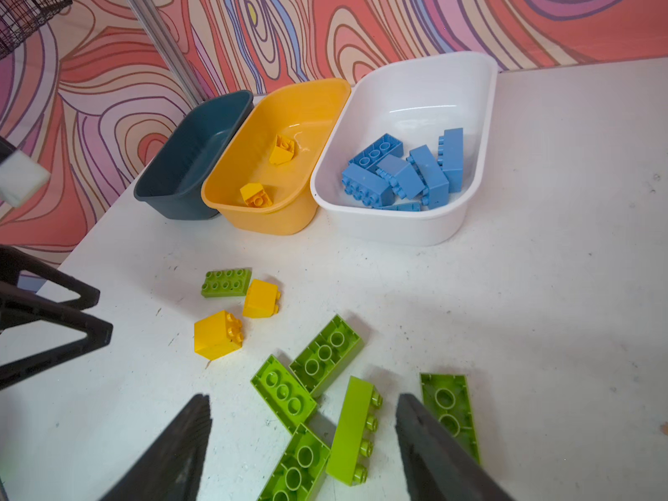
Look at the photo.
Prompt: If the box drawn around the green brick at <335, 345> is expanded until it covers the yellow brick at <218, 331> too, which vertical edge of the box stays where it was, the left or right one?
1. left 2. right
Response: 2

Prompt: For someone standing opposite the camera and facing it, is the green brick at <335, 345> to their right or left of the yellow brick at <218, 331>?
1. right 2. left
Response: 2

